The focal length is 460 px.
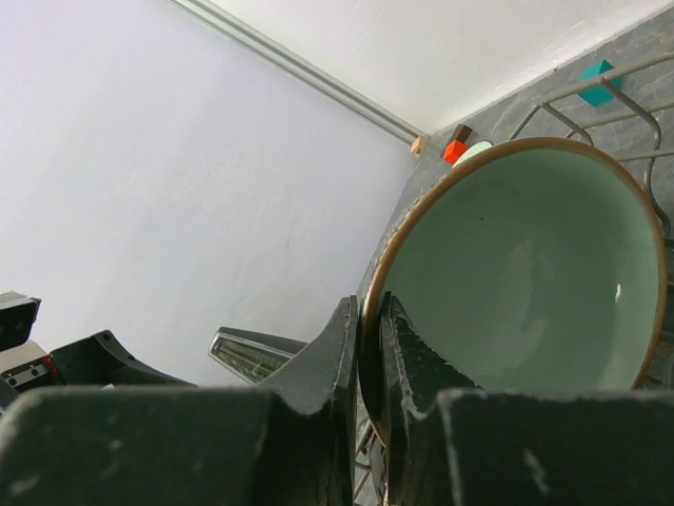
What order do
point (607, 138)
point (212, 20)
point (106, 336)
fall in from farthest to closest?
point (212, 20) > point (106, 336) > point (607, 138)

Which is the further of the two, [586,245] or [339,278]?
[339,278]

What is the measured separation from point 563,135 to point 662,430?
0.470 meters

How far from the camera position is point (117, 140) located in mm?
832

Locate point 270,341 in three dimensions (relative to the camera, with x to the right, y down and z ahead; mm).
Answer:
(-102, 137, 721)

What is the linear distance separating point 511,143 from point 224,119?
2.648 ft

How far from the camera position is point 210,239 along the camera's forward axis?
2.847ft

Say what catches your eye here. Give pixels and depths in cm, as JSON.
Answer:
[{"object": "pale green bowl", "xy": [533, 273], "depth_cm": 18.3}]

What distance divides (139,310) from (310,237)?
1.096 ft

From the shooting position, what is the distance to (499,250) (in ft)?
0.587

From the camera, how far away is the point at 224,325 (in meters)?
0.876

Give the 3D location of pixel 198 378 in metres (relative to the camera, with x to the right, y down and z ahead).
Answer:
(-0.254, 0.233, 0.864)

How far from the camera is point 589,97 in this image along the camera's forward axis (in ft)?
1.309

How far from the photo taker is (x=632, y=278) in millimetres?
168

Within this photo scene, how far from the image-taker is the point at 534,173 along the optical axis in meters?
0.152

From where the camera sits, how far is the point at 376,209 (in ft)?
3.061

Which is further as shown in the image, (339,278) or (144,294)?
(339,278)

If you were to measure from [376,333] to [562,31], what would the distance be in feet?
1.748
